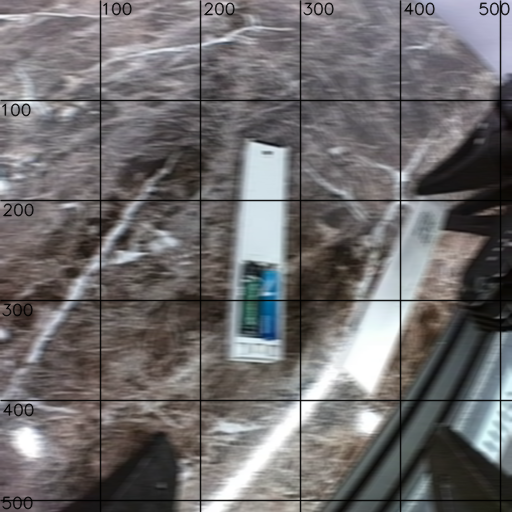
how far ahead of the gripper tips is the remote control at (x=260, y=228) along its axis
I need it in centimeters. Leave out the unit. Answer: 15.3
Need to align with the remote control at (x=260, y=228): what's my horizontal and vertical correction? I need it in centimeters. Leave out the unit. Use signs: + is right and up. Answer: -2.5, 1.1
